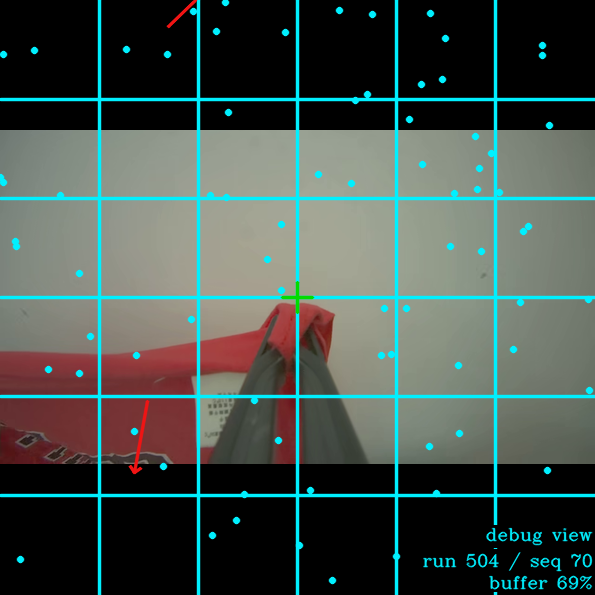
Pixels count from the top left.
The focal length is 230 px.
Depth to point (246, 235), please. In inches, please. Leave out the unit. 10
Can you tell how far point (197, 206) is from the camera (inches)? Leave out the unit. 9
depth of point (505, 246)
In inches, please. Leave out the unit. 9
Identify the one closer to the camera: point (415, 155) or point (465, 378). point (415, 155)
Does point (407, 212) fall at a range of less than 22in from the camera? yes
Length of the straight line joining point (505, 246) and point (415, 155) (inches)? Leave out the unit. 5
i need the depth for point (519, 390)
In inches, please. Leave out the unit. 12
